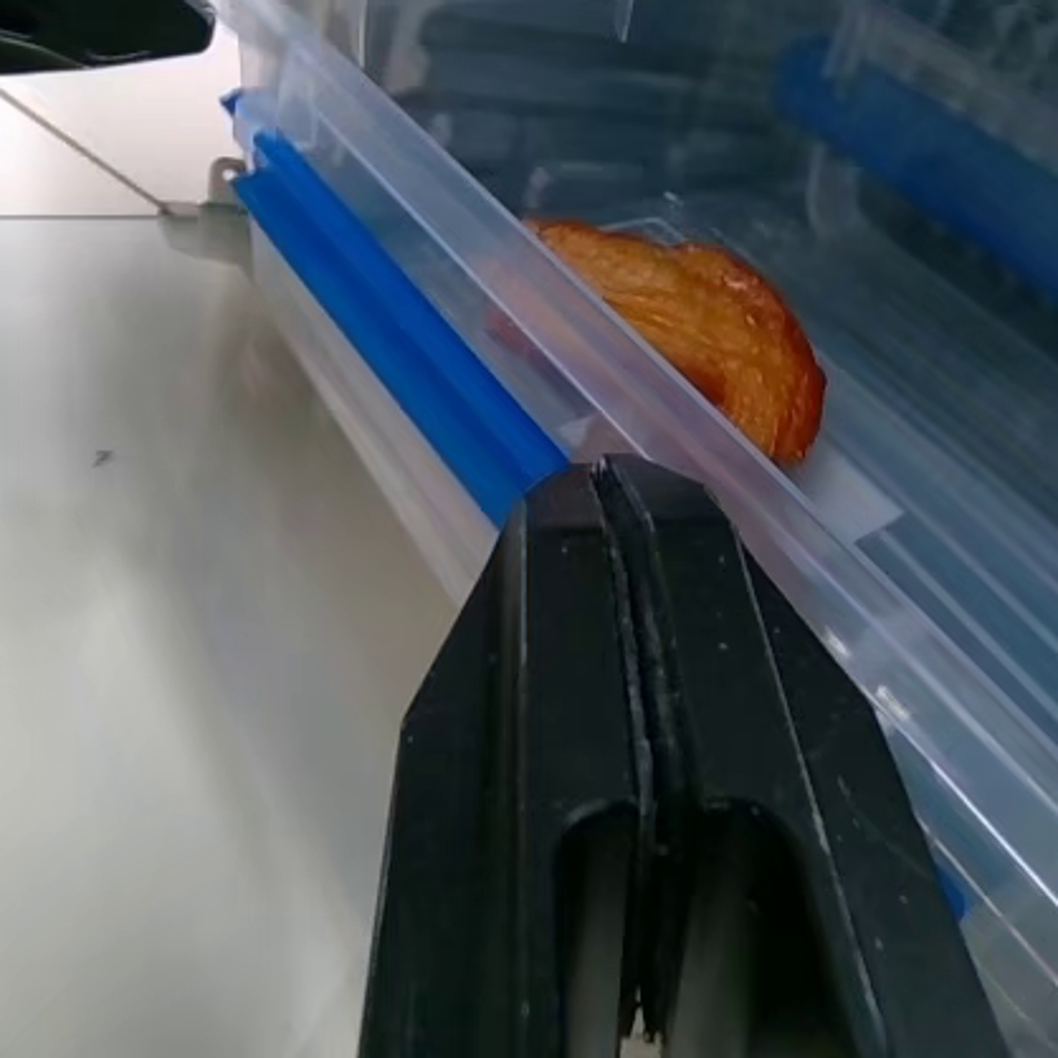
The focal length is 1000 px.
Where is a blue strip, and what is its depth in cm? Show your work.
Location: (401, 337)
Edges: (357, 350), (421, 293)
Size in pixels = √((421 − 357)² + (350 − 293)²) = 86 px
Actual size ≈ 1.4 cm
Depth = focal length × actual size ÷ size in pixels = 1000 × 1.4 ÷ 86 = 16.3 cm
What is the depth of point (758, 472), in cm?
10.8
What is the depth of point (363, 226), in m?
0.169
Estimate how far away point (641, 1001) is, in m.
0.064
